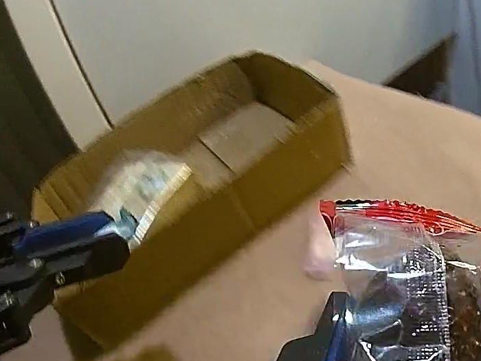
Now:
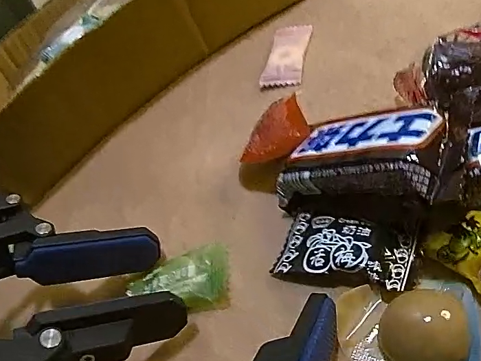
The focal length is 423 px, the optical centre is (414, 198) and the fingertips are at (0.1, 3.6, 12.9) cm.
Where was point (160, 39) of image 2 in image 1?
[218, 227]
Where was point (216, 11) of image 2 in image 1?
[260, 198]
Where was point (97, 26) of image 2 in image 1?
[165, 215]
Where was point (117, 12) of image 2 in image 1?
[185, 209]
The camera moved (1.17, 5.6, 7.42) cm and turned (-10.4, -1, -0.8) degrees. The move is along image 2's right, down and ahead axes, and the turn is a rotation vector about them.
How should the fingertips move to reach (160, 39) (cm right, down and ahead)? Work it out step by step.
Match in image 1: (218, 227)
Lens distortion: too large to triangulate
Depth: about 18.9 cm
Right of the camera: about -13.9 cm
Down from the camera: about -8.7 cm
Offset = (right, down, depth) - fingertips = (-13.9, -8.7, 18.9) - (0.1, 3.6, 12.9) = (-14.0, -12.3, 6.0) cm
Between the fingers? no
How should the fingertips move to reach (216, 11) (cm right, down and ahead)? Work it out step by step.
Match in image 1: (260, 198)
Lens distortion: too large to triangulate
Depth: about 20.6 cm
Right of the camera: about -11.4 cm
Down from the camera: about -10.7 cm
Offset = (right, down, depth) - fingertips = (-11.4, -10.7, 20.6) - (0.1, 3.6, 12.9) = (-11.5, -14.3, 7.7) cm
Between the fingers? no
